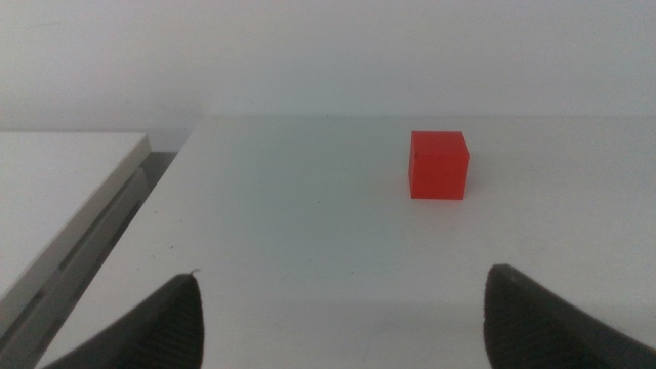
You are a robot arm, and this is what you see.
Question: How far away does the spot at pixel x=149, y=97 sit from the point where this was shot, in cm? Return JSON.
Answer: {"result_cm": 62}

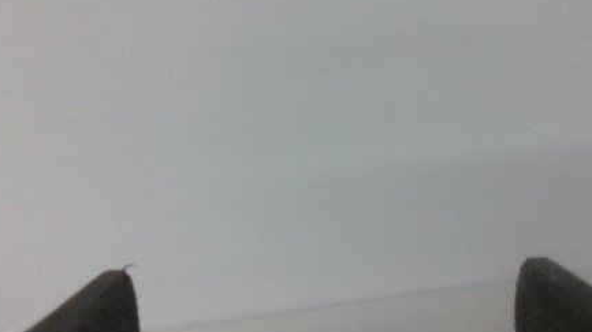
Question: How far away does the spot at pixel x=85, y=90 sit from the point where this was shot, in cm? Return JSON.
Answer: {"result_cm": 56}

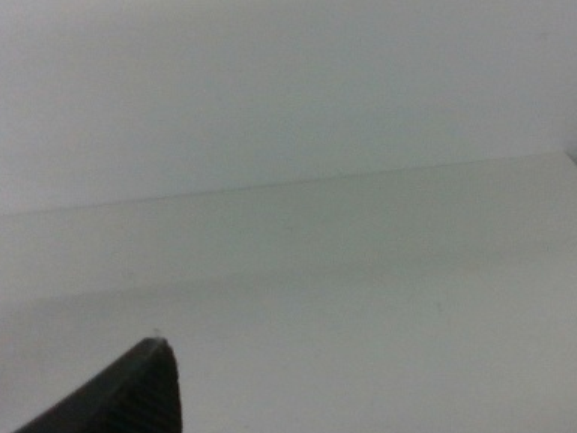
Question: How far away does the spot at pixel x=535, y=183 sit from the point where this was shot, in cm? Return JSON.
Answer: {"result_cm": 59}

